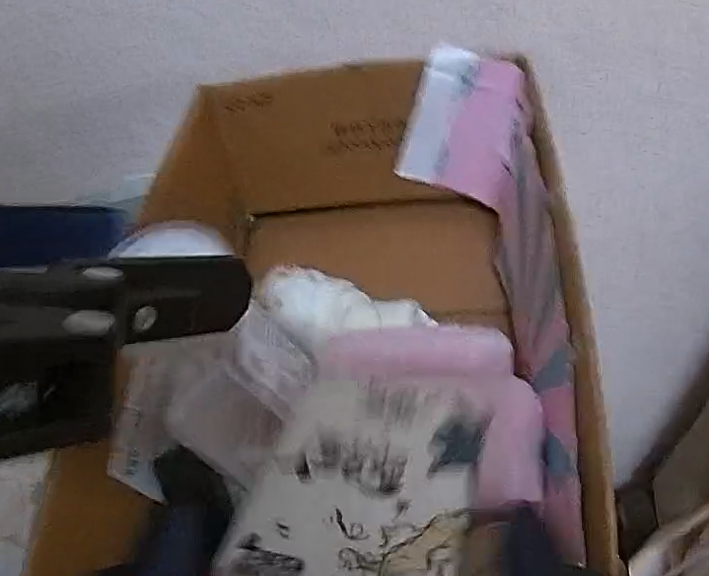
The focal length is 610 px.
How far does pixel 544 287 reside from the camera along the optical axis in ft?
0.700

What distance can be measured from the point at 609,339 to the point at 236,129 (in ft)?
1.074

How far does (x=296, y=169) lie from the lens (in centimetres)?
33.1

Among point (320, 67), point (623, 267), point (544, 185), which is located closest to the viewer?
point (544, 185)

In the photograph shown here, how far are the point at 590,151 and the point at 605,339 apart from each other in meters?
0.189

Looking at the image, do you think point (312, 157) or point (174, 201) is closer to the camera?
point (174, 201)

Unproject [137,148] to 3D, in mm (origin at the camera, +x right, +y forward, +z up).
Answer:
(-133, 350, 89)

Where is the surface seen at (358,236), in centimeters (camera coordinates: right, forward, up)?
(0.2, 33.5, 2.9)

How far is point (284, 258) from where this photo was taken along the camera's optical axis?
0.332 m

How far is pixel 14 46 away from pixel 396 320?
0.882ft

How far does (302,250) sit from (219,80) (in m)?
0.106

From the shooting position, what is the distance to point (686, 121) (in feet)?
0.969

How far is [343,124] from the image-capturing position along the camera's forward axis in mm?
311

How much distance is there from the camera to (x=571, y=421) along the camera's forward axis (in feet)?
0.531

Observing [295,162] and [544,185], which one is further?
[295,162]

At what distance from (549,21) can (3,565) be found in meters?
0.385

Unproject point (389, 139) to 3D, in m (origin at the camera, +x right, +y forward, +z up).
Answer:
(0.018, 0.315, 0.080)

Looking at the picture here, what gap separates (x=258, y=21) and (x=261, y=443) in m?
0.209

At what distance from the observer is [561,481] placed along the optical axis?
6.31 inches

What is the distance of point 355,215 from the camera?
34.4cm

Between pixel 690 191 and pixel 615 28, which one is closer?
pixel 615 28

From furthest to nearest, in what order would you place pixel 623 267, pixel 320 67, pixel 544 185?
pixel 623 267
pixel 320 67
pixel 544 185

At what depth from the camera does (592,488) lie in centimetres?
14.0
